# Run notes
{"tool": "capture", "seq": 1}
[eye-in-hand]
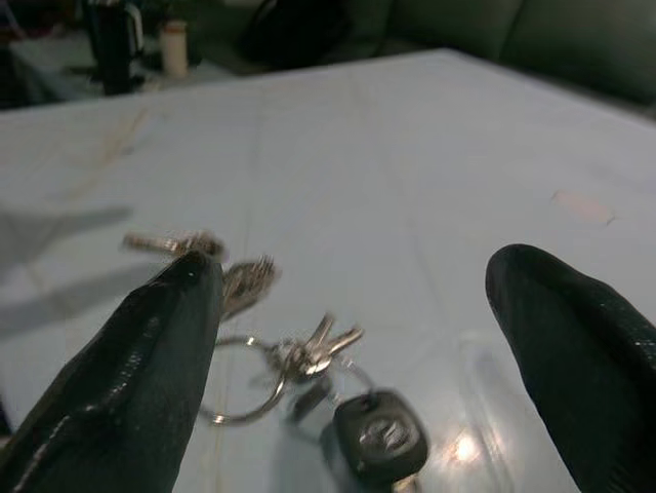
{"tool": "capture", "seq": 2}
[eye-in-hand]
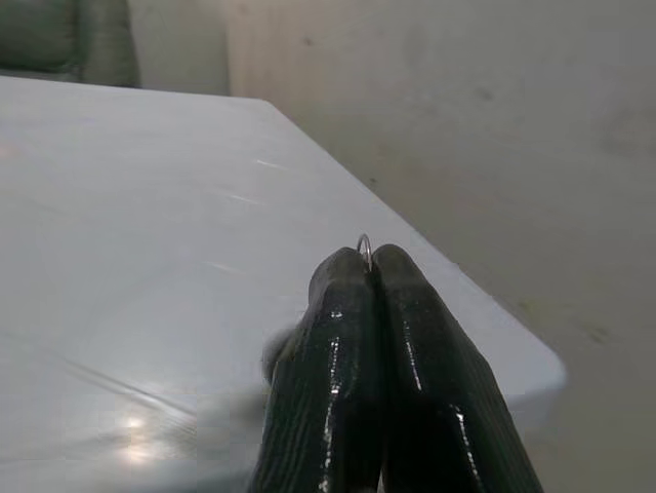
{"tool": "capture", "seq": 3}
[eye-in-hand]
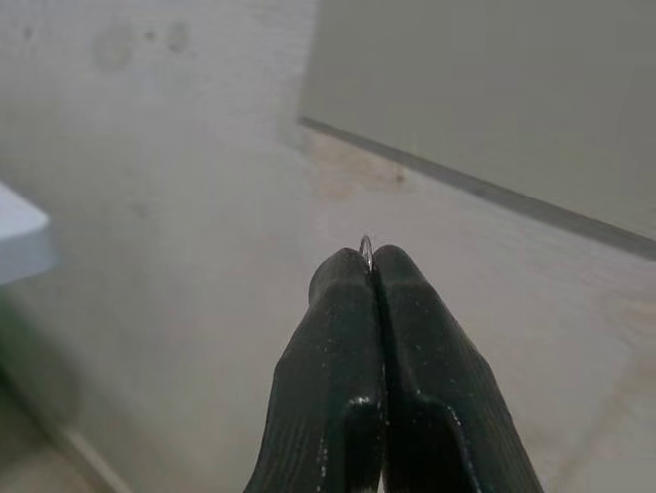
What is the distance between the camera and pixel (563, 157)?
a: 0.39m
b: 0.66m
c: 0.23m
c
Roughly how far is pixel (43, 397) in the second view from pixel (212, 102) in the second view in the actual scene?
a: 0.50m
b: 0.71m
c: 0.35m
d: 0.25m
b
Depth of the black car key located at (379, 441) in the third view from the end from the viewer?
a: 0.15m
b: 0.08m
a
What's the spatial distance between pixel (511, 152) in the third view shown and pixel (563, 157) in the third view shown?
0.03m.
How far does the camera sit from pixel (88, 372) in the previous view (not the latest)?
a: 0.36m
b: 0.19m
b
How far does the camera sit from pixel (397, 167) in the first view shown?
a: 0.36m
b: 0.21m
a
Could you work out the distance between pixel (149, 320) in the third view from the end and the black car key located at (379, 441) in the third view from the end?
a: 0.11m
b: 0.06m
a
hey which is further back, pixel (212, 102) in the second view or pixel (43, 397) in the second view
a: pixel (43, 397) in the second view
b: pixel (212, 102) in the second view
b
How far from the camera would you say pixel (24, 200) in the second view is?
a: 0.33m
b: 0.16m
a
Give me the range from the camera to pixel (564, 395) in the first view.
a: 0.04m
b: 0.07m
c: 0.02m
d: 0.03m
b
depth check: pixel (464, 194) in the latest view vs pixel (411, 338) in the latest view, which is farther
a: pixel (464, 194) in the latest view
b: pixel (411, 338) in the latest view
a
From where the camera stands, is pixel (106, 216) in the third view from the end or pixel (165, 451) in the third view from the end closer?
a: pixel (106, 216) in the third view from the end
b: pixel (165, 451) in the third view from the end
b
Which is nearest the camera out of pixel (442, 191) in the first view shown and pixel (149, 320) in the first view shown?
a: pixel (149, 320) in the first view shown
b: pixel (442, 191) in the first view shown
a
